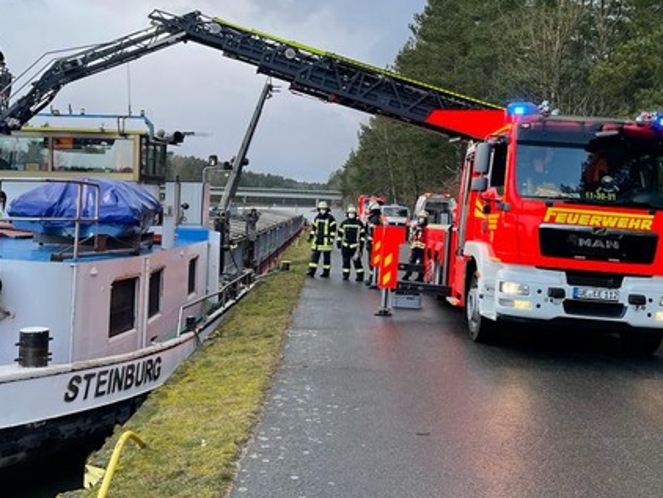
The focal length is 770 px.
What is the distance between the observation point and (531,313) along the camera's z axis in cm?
852

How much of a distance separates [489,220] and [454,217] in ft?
10.7

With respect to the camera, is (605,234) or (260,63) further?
(260,63)

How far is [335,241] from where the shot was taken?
63.3ft

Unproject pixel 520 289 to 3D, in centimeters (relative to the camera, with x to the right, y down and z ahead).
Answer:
(208, 44, 854)

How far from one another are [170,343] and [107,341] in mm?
850

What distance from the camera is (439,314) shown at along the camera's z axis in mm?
13045

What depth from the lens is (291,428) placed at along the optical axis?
5892mm

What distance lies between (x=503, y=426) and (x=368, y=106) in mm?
11485

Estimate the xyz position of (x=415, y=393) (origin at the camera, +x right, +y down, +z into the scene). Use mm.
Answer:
(762, 1295, 7112)

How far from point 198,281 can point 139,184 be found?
1.90 m

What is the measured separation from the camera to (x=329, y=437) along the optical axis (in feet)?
18.7

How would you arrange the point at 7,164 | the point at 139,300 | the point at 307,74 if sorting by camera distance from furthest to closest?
1. the point at 307,74
2. the point at 7,164
3. the point at 139,300

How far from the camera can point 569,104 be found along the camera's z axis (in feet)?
82.9

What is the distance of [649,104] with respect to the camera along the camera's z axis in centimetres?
1905

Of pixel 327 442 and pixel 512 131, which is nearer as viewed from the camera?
pixel 327 442

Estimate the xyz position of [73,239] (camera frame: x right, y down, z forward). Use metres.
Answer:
(-2.68, -0.11, 8.11)

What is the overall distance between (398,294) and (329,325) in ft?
6.34

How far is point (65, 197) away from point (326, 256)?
1166 cm

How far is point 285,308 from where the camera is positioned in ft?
42.0

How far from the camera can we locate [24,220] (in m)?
7.33

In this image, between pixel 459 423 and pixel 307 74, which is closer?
pixel 459 423

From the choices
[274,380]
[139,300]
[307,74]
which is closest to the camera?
[274,380]
